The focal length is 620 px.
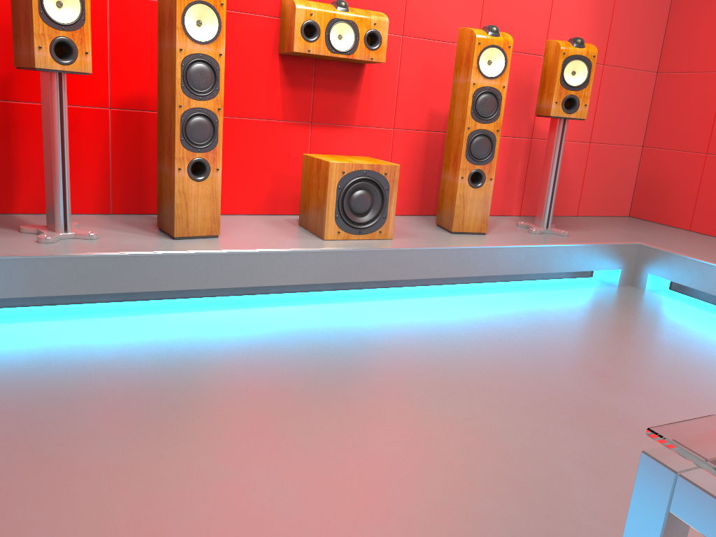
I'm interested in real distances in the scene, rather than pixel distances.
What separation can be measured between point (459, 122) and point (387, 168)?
1.85 feet

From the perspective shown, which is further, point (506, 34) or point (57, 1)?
point (506, 34)

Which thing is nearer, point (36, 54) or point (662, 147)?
point (36, 54)

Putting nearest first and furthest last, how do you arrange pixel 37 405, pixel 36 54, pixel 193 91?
pixel 37 405 → pixel 36 54 → pixel 193 91

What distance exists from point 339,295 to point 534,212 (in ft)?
6.00

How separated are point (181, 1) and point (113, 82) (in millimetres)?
680

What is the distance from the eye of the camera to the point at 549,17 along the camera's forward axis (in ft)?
12.3

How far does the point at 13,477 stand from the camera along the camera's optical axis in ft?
4.51

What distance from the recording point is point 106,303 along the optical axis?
8.25 feet

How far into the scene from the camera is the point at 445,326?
260 cm

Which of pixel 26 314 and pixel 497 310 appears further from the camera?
pixel 497 310

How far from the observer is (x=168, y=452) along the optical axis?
1523mm

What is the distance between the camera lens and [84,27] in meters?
2.31

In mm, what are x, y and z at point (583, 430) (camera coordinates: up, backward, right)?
(-473, -1812, 659)

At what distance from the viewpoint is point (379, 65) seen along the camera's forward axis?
339 cm

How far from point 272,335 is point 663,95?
3364mm

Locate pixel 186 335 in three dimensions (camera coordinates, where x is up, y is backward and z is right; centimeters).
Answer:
(-25, -226, -62)

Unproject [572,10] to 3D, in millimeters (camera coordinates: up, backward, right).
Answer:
(1592, -3820, 1320)

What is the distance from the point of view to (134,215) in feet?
9.95

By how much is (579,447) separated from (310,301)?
1.38m

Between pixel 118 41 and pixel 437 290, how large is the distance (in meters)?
1.90

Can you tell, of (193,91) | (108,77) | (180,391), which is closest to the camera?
(180,391)

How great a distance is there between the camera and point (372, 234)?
2.95 meters
